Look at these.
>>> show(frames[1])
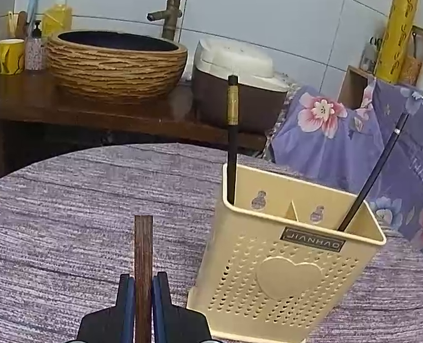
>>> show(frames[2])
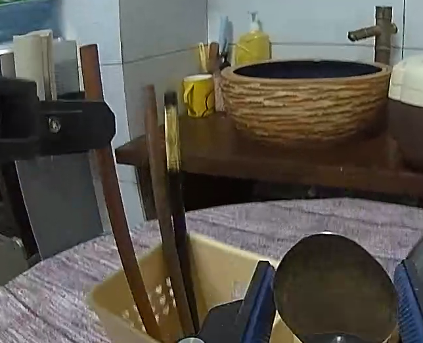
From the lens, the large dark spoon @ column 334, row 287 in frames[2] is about 4.5 inches away.
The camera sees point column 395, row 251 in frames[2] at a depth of 16.6 inches.
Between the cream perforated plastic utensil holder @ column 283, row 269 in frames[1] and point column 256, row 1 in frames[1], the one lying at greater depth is point column 256, row 1 in frames[1].
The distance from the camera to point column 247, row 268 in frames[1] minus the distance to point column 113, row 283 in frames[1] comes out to -2.8 inches.
